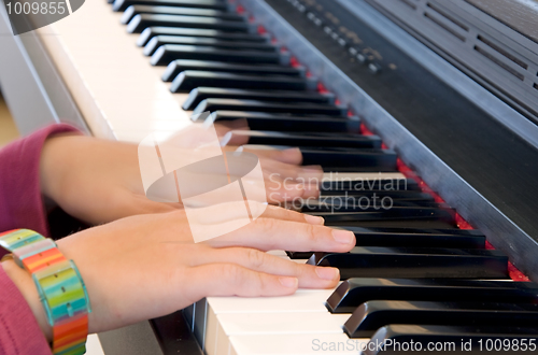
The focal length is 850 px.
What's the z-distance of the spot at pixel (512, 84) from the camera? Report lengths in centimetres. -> 41.7 cm or so.
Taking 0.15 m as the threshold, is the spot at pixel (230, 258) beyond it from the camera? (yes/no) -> Yes.
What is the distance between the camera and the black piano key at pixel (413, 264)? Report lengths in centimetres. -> The black piano key at pixel (413, 264) sits about 37.8 cm away.
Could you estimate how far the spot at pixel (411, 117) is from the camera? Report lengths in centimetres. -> 47.6 cm.
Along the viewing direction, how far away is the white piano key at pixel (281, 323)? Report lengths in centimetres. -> 33.6 cm or so.
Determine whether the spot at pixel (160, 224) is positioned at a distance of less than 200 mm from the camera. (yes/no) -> No.
